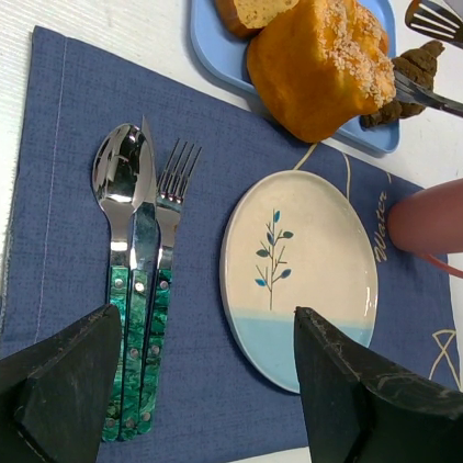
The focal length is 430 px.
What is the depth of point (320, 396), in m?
0.109
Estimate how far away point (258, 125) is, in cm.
38.9
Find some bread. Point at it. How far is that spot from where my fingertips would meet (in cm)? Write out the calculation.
Where the fingertips would meet: pixel (205, 316), depth ≈ 14.9 cm
Bread: pixel (320, 68), depth ≈ 34.0 cm
Forward = object depth − fingertip depth = 34.0 − 14.9 = 19.1 cm
Right of the fingertips ≈ 8.5 cm
Down from the fingertips ≈ -17.5 cm
Distance = √(forward² + right² + down²) = √(19.1² + 8.5² + (-17.5)²) = 27.3 cm
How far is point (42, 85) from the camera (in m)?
0.279
